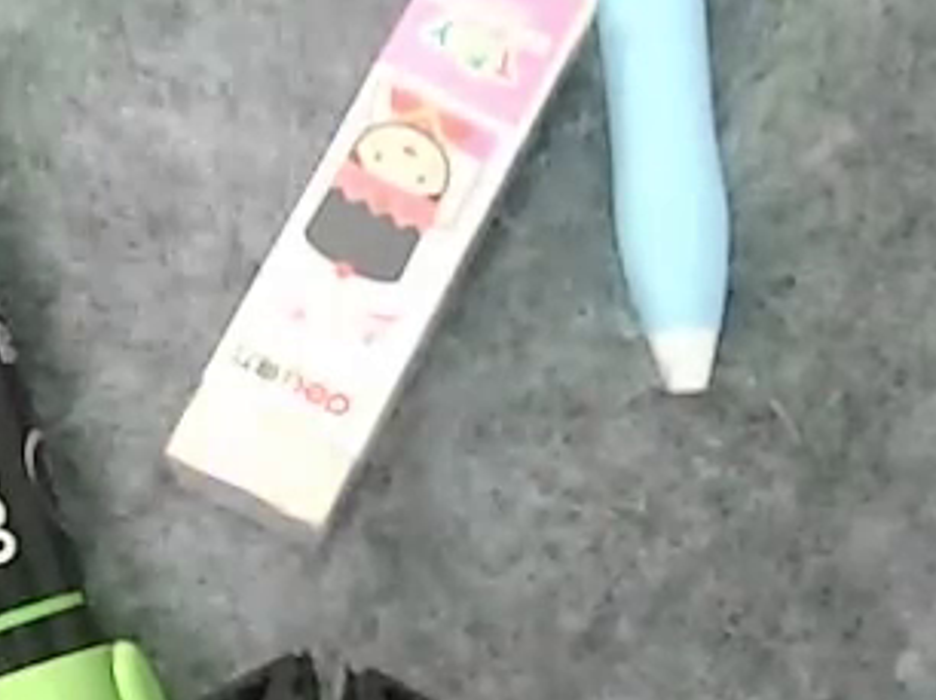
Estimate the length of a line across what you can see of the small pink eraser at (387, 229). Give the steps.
Physical size ≈ 1.6 cm
Endpoints: (307, 188), (459, 267)
Size in the image = sqrt((459 - 307)^2 + (267 - 188)^2) = 171 px
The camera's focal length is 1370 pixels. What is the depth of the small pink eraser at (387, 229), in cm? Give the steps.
Depth = focal length * physical size / size in the image = 1370 * 1.6 / 171 = 12.8 cm
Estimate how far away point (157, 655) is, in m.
0.135
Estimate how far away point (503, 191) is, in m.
0.143
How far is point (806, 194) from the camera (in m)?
0.148
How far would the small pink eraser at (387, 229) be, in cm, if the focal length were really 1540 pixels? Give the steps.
Depth = focal length * physical size / size in the image = 1540 * 1.6 / 171 = 14.4 cm
